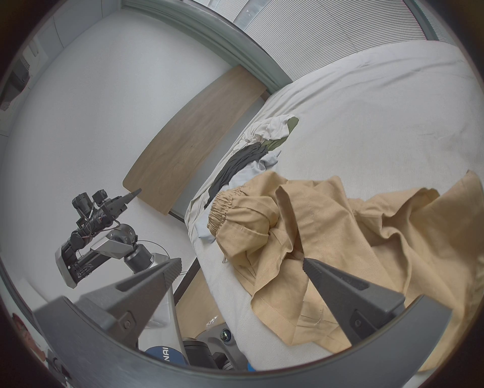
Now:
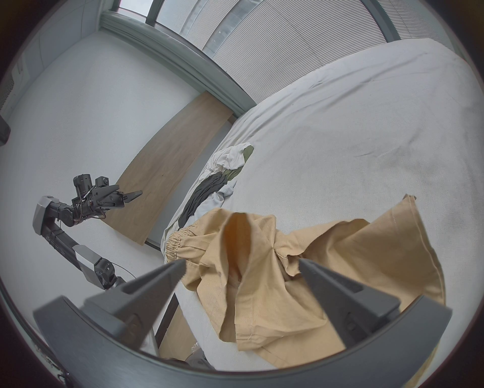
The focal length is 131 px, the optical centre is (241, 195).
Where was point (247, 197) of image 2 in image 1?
[298, 166]
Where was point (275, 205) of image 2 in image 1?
[337, 174]
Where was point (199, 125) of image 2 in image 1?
[231, 98]
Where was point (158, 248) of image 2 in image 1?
[182, 220]
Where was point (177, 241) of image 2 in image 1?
[227, 201]
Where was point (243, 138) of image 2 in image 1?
[283, 111]
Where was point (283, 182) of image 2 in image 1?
[343, 151]
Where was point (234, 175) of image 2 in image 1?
[276, 145]
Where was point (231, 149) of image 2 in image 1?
[271, 120]
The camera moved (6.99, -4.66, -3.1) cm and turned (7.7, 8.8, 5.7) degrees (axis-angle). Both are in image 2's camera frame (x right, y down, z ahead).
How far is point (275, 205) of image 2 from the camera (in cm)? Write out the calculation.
Same point in image 1: (337, 174)
Lens distortion: too large to triangulate
Depth by eye ~ 27.0 cm
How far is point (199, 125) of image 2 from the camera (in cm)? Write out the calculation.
Same point in image 1: (231, 98)
Lens distortion: too large to triangulate
Depth by eye ~ 107.7 cm
